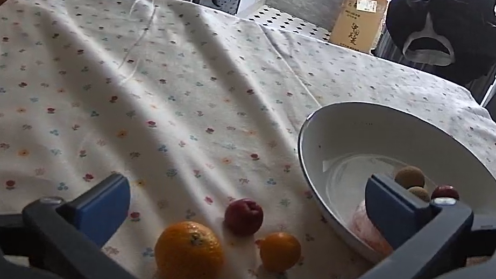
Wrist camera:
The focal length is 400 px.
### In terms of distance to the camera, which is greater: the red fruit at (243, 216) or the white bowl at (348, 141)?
It would be the white bowl.

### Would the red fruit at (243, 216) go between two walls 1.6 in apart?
yes

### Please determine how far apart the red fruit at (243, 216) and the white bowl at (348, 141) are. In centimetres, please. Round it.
Approximately 15 cm.

